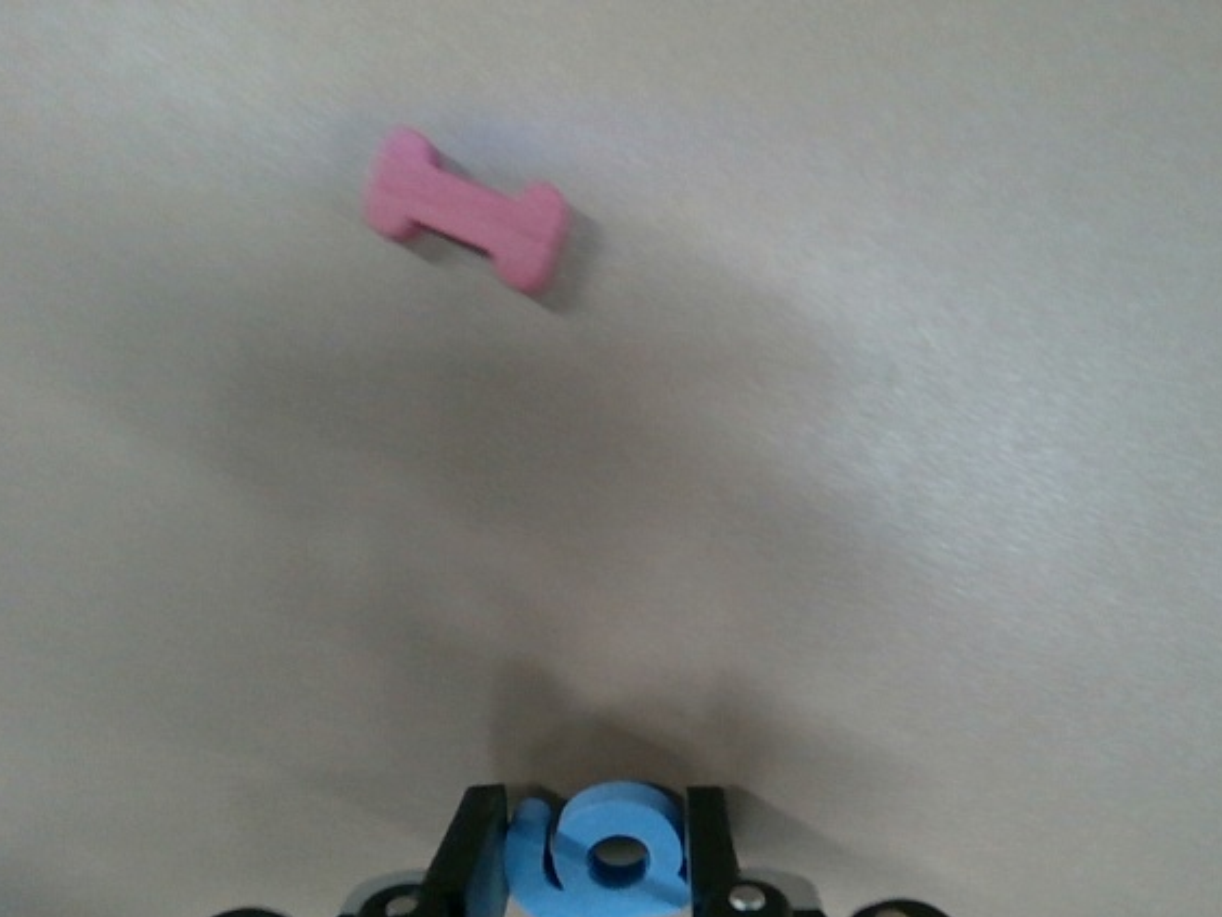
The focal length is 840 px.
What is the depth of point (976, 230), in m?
0.138
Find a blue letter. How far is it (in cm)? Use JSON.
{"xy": [596, 853], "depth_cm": 15.5}
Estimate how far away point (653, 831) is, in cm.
14.6
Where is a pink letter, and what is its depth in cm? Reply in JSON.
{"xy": [466, 211], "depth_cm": 13.5}
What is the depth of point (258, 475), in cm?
15.2
